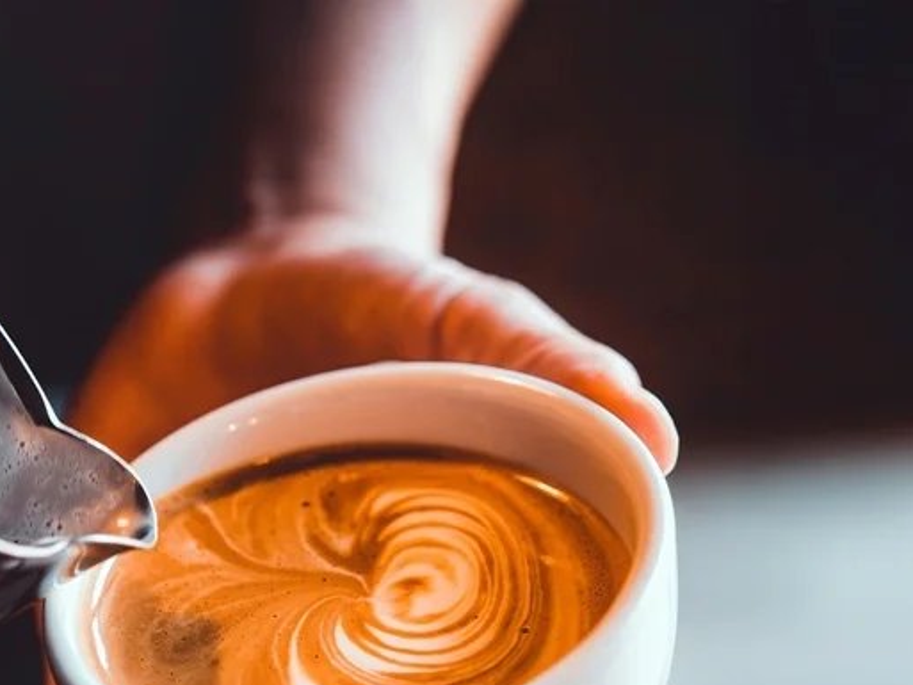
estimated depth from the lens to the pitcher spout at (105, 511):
37.0 centimetres
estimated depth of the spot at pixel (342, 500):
41.4 centimetres
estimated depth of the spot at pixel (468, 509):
40.8 centimetres
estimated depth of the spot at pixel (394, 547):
40.4 centimetres
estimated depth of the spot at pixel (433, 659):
37.9 centimetres
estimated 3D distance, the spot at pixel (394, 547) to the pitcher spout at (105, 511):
5.5 centimetres
